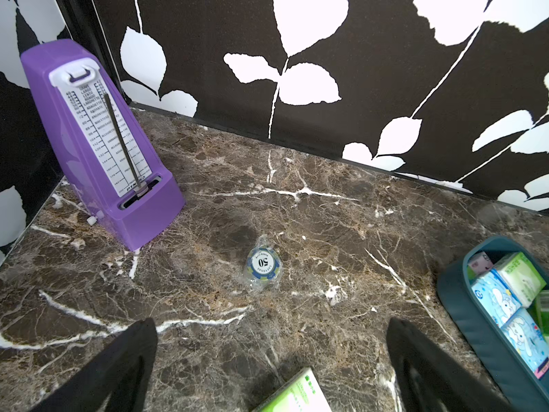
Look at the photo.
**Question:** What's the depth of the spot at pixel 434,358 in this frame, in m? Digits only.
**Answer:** 0.072

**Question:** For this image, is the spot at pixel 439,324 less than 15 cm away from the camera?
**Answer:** No.

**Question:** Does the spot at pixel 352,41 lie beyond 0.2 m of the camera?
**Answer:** Yes.

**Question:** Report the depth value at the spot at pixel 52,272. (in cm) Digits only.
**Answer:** 26.9

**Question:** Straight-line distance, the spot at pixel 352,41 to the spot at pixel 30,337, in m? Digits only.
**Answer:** 0.504

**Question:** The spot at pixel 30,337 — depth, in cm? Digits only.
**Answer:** 23.9

